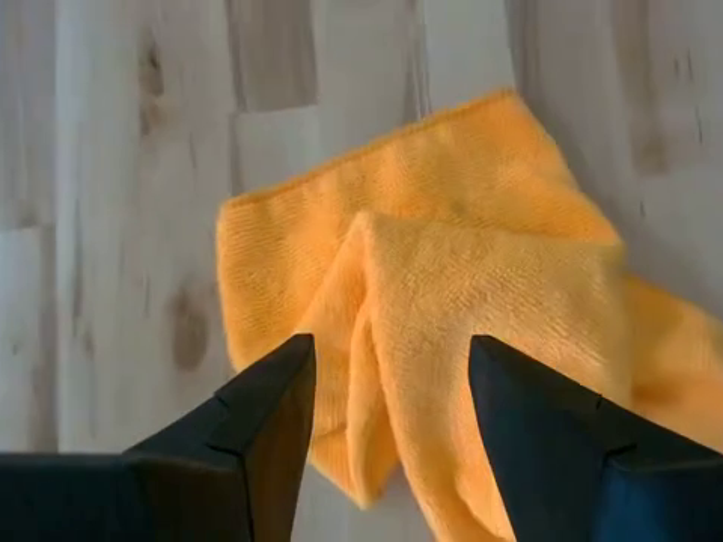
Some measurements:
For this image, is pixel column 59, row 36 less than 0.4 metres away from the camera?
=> Yep.
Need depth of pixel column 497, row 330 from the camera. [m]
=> 0.164
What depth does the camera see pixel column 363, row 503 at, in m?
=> 0.190
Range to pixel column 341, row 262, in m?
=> 0.186
